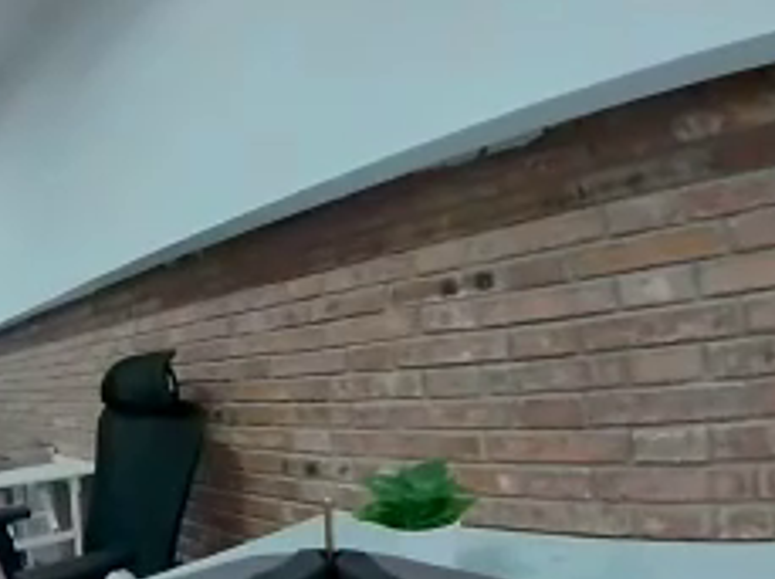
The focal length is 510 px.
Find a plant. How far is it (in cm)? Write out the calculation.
Location: (424, 496)
Edges: (370, 496), (472, 496)
Span in the image = 472 − 370 = 102 px
Physical span ≈ 13.5 cm
Depth = focal length × physical span ÷ span in the image = 510 × 13.5 ÷ 102 = 67.5 cm
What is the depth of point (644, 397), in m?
0.699
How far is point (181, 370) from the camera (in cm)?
148.7
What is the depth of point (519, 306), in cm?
83.8
